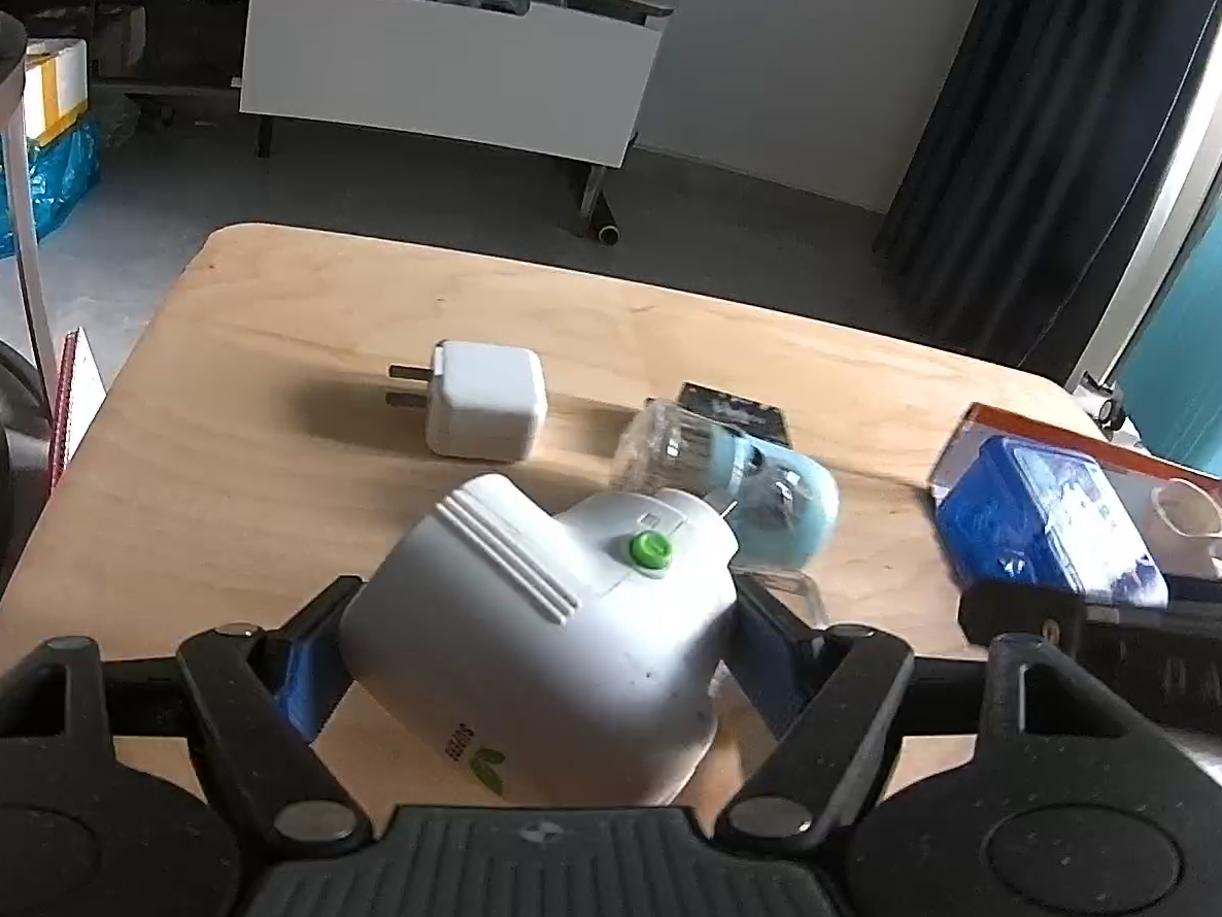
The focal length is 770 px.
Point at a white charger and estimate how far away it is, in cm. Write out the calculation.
Location: (484, 401)
Edge pixels: (459, 459), (473, 342)
Size in pixels = √((473 − 459)² + (459 − 342)²) = 118 px
Actual size ≈ 4.3 cm
Distance from the camera = focal length × actual size / size in pixels = 770 × 4.3 / 118 = 28.1 cm
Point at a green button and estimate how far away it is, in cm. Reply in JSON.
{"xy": [650, 551], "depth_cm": 11.8}
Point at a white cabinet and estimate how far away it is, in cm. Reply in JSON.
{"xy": [448, 73], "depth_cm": 100.3}
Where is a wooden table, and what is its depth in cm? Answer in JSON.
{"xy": [222, 477], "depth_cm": 24.3}
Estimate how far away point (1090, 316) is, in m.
1.10
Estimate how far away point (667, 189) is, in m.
1.56
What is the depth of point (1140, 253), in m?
1.05
